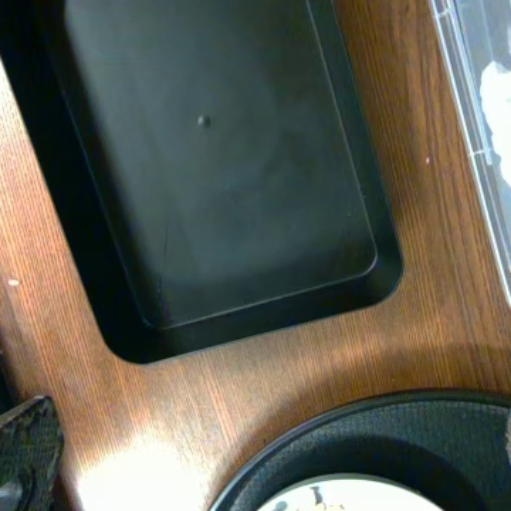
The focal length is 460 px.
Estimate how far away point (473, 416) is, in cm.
31.4
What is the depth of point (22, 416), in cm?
8.2
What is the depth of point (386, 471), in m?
0.33
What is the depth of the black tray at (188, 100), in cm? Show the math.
True span: about 19.6 cm
Edge pixels: (49, 188), (357, 102)
Span in pixels = sqrt((357 - 49)^2 + (188 - 102)^2) = 320 px
Depth = focal length * true span / span in pixels = 460 * 19.6 / 320 = 28.2 cm
